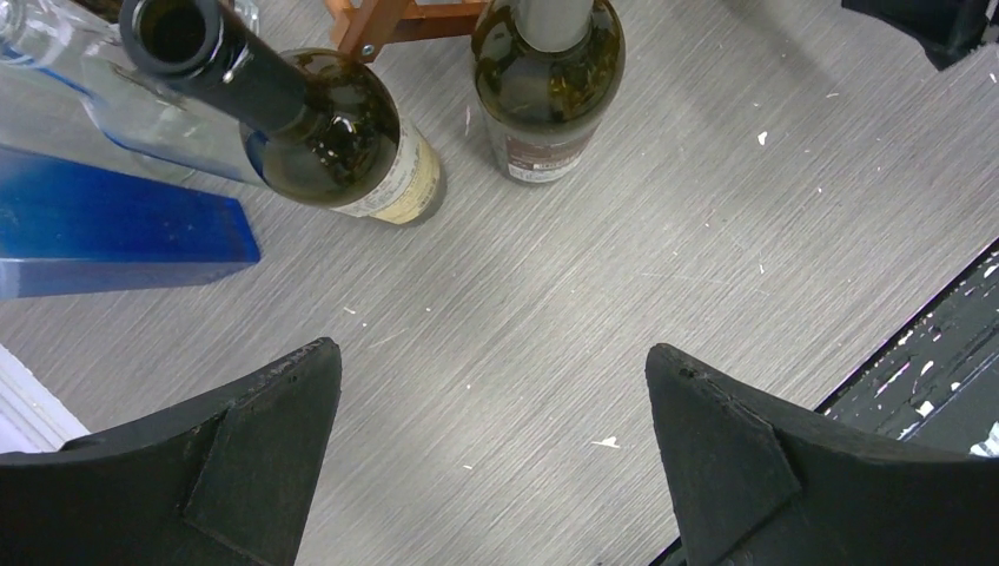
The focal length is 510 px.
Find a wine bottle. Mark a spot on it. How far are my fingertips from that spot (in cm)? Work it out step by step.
Where the fingertips would meet: at (490, 347), depth ≈ 14.9 cm
Wine bottle: at (546, 41), depth ≈ 19.3 cm
Ahead = object depth − fingertip depth = 19.3 − 14.9 = 4.4 cm
Right of the fingertips ≈ 2.0 cm
Down from the fingertips ≈ -11.1 cm
Total distance = √(ahead² + right² + down²) = √(4.4² + 2.0² + (-11.1)²) = 12.1 cm
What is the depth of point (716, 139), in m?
0.414
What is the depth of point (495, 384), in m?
0.431
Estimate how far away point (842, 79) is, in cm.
40.7
